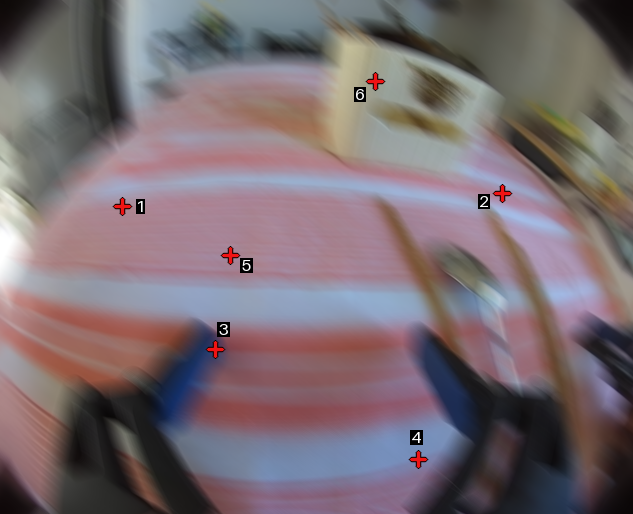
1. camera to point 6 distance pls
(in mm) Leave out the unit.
157
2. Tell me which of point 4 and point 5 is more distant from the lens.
point 5
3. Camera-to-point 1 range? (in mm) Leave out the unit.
158
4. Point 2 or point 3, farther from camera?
point 2
